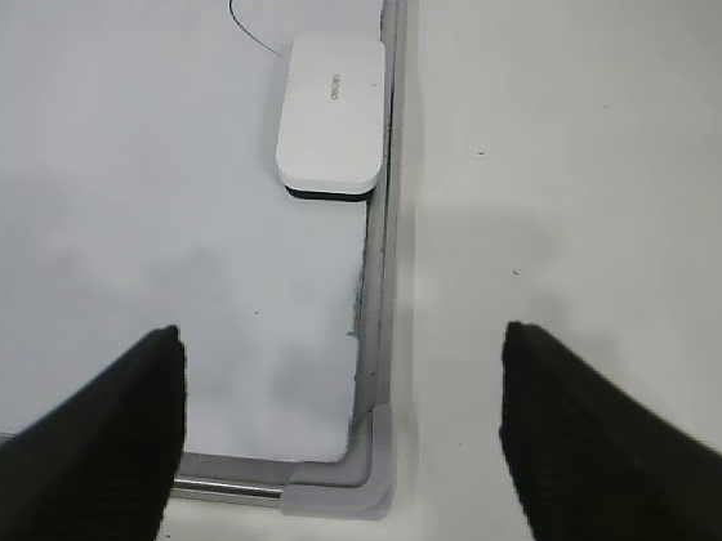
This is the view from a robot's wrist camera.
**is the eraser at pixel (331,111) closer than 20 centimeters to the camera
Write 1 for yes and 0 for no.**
0

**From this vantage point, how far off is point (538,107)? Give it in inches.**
18 inches

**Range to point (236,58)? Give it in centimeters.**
44 centimeters

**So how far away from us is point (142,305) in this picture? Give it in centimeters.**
33 centimeters

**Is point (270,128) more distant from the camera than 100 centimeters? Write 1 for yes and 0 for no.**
0

